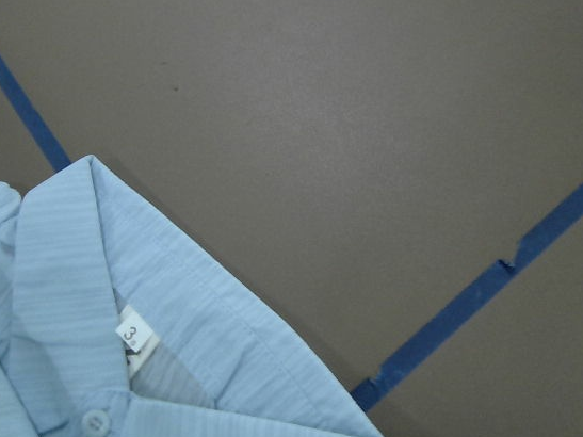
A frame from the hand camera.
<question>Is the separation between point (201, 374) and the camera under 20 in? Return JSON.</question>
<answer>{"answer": true}</answer>
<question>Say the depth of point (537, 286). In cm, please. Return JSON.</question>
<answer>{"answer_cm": 19.8}</answer>
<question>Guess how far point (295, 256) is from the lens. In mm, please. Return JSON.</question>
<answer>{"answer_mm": 227}</answer>
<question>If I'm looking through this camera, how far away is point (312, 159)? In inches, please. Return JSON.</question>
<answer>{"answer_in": 9.6}</answer>
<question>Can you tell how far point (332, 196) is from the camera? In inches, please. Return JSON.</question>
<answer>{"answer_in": 9.2}</answer>
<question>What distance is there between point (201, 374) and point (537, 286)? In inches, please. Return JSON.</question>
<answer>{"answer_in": 5.7}</answer>
